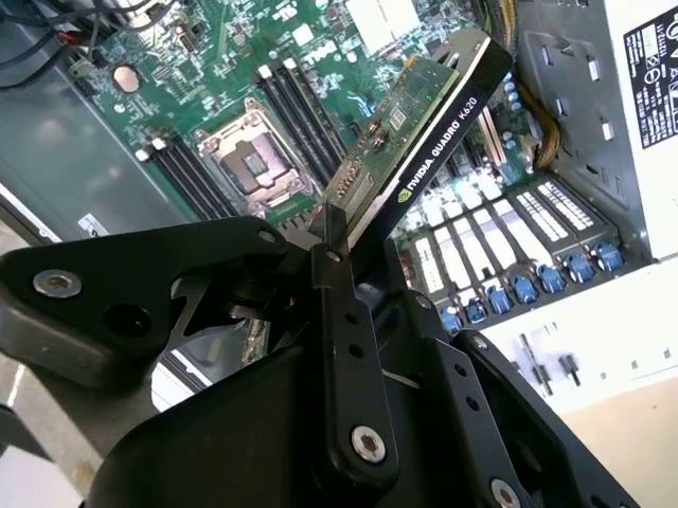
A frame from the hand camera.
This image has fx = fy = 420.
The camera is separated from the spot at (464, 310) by 33 centimetres.
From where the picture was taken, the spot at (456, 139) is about 13 centimetres away.
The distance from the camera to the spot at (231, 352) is 38 centimetres.
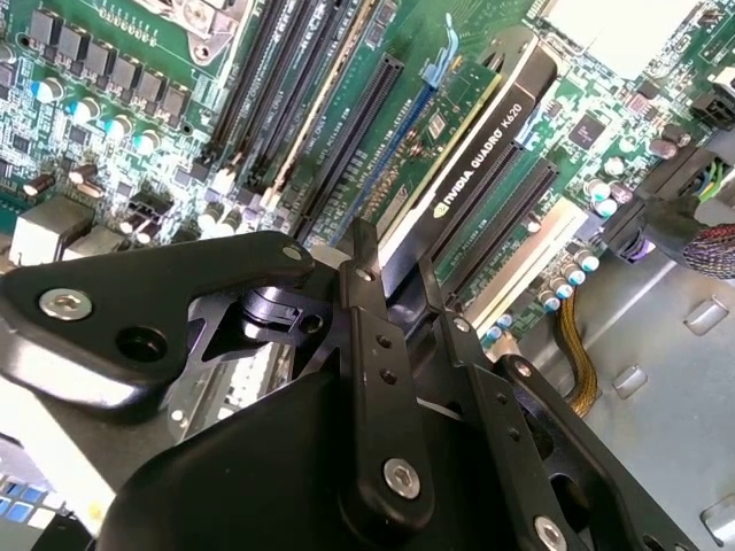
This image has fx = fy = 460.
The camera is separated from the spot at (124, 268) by 8 centimetres.
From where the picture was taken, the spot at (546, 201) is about 21 centimetres away.
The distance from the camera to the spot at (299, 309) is 11 centimetres.
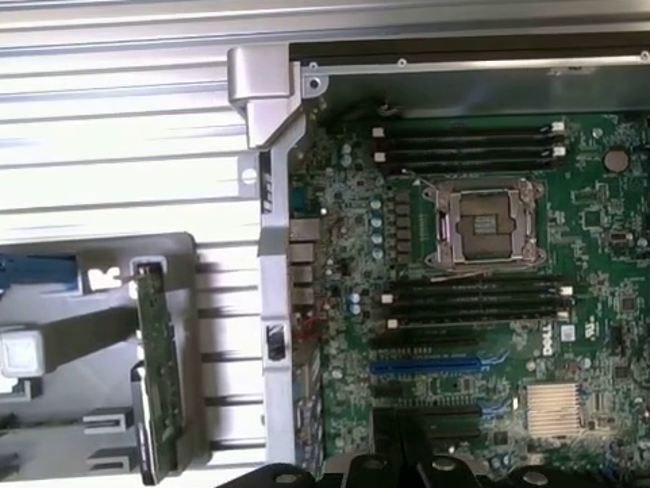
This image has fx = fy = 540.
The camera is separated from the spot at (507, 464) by 44 centimetres.
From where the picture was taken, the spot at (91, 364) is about 47 centimetres away.
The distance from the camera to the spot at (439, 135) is 44 centimetres.
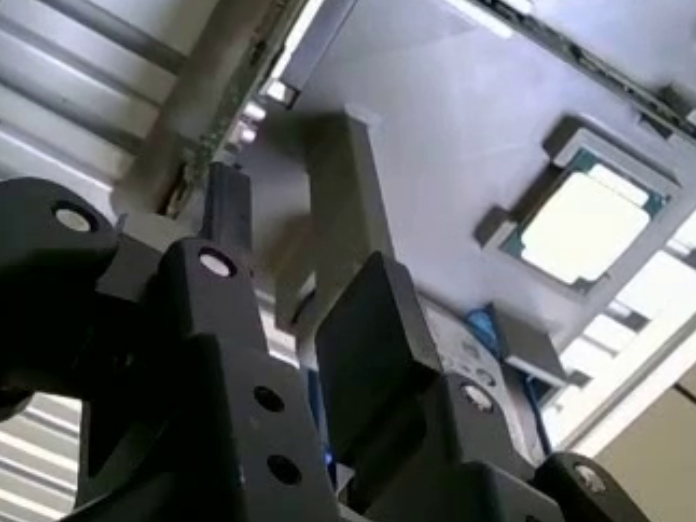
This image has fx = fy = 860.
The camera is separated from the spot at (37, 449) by 43 centimetres.
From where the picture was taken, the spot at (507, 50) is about 33 centimetres away.
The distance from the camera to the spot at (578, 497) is 11 centimetres.
